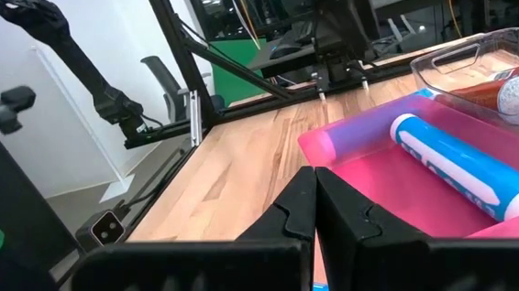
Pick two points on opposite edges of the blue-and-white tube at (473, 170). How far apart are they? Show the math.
Actual span ≈ 4.3 cm
Edges: (461, 193), (483, 153)
Span in the image = √((483 - 461)² + (193 - 153)²) = 46 px
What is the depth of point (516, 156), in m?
0.271
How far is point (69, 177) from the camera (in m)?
2.816
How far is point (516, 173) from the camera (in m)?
0.241
